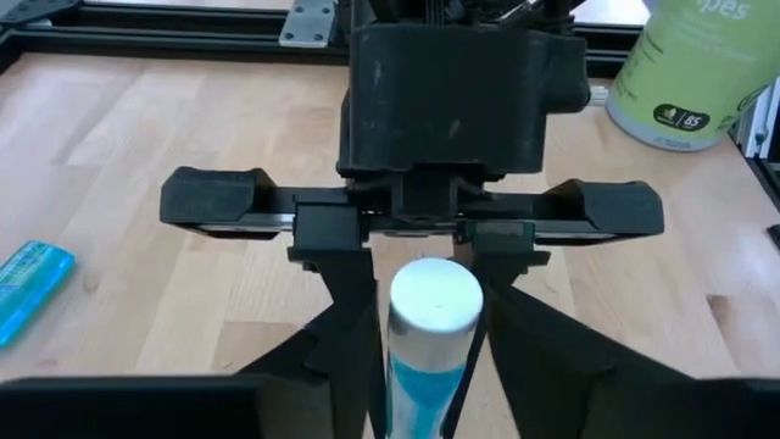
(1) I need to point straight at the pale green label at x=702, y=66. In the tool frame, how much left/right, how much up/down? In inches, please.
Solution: Right 8.9 inches, up 2.6 inches
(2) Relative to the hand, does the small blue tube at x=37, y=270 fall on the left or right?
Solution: Left
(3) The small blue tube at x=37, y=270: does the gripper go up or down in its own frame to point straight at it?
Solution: Down
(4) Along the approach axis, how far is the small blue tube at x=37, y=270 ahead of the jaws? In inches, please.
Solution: 5.2 inches
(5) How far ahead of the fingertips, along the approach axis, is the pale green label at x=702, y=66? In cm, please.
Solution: 22.8 centimetres
